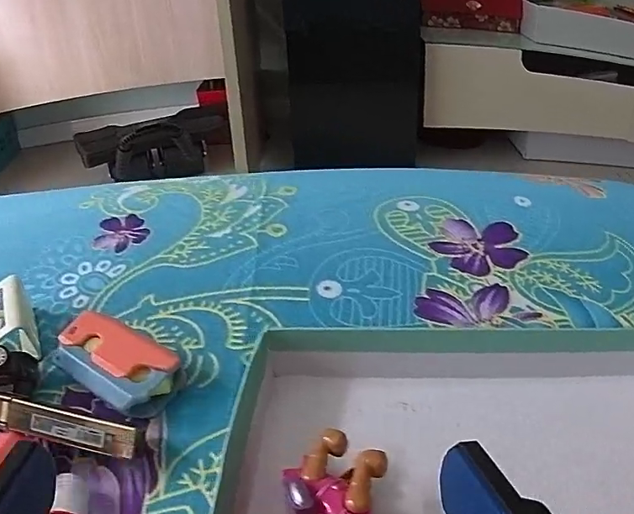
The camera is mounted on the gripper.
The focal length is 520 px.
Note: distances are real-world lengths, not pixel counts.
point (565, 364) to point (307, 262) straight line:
16.8 cm
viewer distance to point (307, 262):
32.7 cm
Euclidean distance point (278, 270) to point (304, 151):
104.8 cm
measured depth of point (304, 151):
133.2 cm
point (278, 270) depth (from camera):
32.3 cm
